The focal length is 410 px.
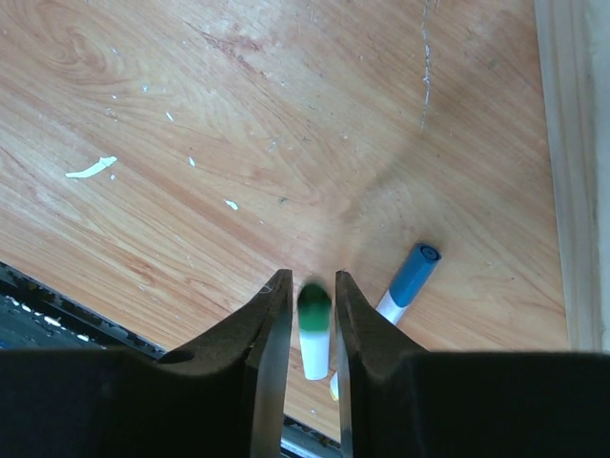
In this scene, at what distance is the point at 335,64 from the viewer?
0.477 ft

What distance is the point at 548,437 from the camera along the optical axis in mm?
29

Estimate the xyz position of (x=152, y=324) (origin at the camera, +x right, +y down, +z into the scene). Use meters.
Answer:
(-0.096, 0.060, 0.265)

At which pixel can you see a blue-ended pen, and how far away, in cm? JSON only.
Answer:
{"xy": [410, 276], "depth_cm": 18.0}

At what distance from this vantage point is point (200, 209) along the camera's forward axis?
0.20 meters

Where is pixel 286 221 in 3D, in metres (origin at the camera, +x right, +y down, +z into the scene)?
(-0.008, -0.003, 0.191)

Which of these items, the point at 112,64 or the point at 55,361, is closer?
the point at 55,361

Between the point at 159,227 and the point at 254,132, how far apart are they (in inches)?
3.12

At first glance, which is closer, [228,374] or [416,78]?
[228,374]

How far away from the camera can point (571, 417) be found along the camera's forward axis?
2.9 cm

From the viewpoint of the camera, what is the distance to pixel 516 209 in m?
0.16

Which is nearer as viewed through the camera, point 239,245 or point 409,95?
point 409,95

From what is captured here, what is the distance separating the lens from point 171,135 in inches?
7.10

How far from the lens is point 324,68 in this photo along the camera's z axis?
14.7 cm

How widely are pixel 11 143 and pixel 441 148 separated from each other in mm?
201

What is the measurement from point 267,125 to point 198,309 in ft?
0.42

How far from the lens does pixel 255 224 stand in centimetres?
19.7

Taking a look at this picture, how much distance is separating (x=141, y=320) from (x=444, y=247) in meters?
0.19
